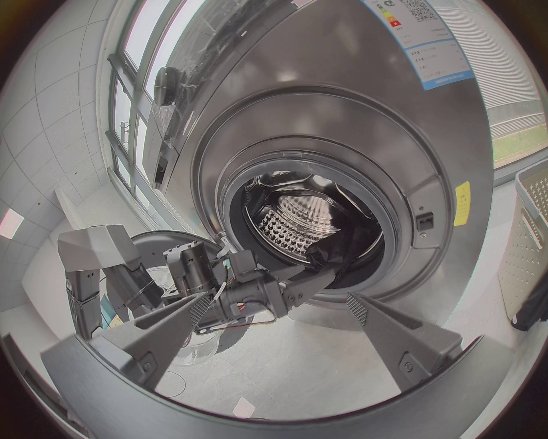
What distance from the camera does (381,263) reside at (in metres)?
0.195

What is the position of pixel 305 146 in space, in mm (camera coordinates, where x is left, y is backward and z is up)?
(-33, -145, 77)

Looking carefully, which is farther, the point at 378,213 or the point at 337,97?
the point at 378,213

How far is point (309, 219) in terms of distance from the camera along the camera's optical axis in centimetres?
54.5

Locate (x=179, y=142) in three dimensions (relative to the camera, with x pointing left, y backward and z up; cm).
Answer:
(15.1, -19.7, 12.4)

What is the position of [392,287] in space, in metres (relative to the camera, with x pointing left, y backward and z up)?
(-0.216, -0.211, -0.124)

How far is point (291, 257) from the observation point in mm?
410

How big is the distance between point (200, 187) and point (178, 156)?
0.226 feet

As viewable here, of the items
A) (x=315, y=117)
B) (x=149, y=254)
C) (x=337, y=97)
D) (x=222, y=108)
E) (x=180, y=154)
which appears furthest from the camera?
(x=149, y=254)

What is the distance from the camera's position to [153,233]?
294 millimetres

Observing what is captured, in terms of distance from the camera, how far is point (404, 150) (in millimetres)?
100

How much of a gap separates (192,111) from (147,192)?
8.609 ft

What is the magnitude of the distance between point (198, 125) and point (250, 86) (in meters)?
0.093

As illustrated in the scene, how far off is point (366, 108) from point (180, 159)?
278 millimetres

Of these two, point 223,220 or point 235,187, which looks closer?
point 235,187

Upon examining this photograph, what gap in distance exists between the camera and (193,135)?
18.1cm

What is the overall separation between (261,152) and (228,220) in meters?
0.164

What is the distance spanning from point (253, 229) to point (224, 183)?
17.5 cm

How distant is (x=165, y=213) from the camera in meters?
2.054

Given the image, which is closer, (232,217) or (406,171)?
(406,171)

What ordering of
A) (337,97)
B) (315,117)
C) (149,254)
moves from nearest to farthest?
(337,97), (315,117), (149,254)

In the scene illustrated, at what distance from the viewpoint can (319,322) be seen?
0.479 m

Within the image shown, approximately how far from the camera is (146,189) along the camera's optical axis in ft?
6.240
